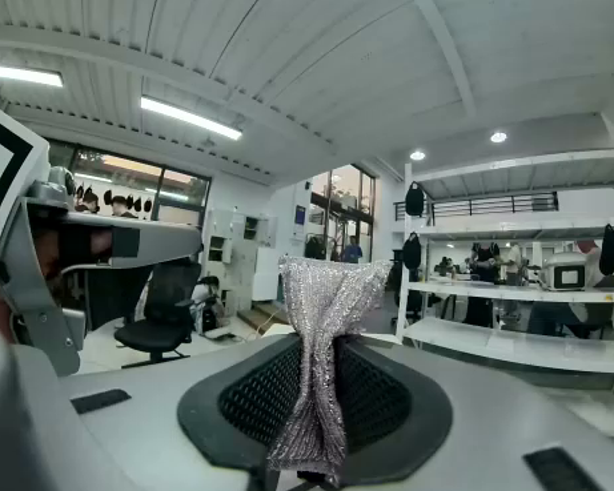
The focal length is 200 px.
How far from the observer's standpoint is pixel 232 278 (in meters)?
3.377

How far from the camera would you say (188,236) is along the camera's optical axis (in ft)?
0.476

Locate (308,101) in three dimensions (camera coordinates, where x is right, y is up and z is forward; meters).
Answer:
(-0.003, 1.628, 1.962)

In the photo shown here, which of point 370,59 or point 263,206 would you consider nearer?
point 370,59

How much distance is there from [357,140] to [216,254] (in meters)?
2.862

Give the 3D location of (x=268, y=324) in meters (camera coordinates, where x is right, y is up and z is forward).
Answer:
(-0.597, -1.205, 2.965)

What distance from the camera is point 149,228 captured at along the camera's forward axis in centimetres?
10.9

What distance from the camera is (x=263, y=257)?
3.759 meters

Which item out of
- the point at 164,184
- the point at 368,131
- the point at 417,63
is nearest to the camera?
the point at 417,63

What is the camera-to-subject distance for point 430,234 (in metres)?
1.405

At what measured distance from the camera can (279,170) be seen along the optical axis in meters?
3.902

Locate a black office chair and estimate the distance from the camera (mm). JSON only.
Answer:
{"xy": [165, 316], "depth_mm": 1447}

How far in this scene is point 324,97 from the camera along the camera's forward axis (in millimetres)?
1877

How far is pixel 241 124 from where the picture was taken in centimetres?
244.7

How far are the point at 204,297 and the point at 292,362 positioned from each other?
9.787 ft

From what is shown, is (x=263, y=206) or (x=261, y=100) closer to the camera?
(x=261, y=100)

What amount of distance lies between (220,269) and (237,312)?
81.5cm

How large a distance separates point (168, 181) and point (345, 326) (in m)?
4.205
